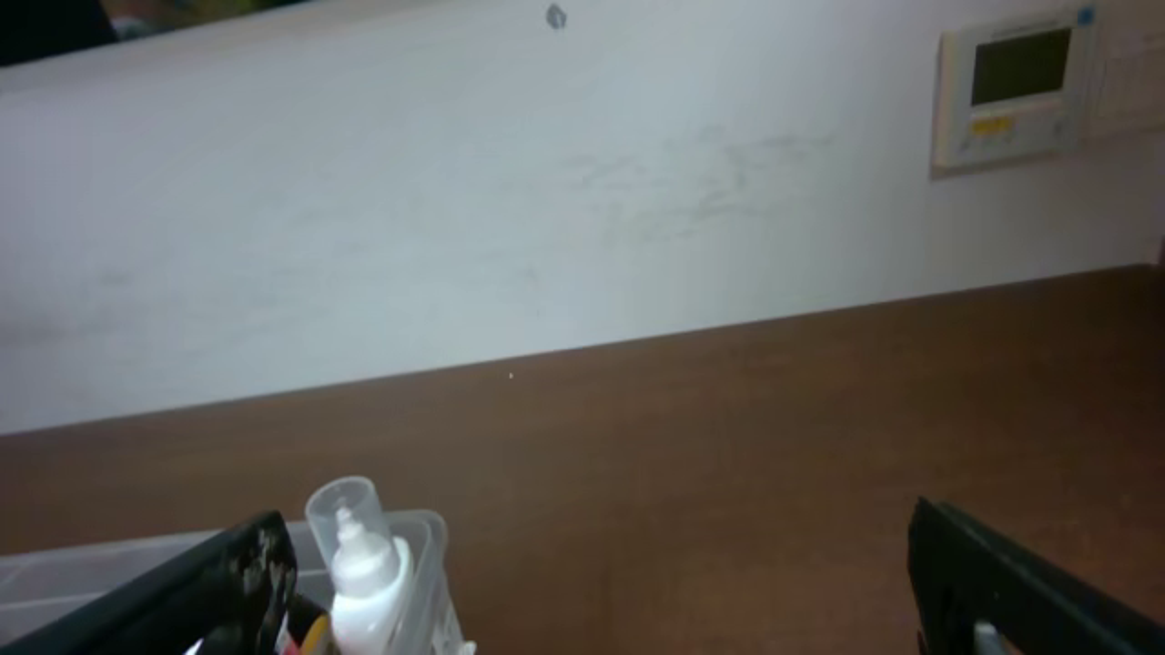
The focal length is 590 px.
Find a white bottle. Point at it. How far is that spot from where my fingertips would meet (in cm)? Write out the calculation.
Where the fingertips would meet: pixel (575, 542), depth ≈ 9.5 cm
White bottle: pixel (370, 563), depth ≈ 26.1 cm
Ahead = object depth - fingertip depth = 26.1 - 9.5 = 16.6 cm
Right of the fingertips ≈ -9.1 cm
Down from the fingertips ≈ 7.1 cm
Distance = √(ahead² + right² + down²) = √(16.6² + (-9.1)² + 7.1²) = 20.2 cm
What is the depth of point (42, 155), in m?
0.596
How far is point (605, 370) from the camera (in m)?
0.614
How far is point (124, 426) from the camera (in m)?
0.693
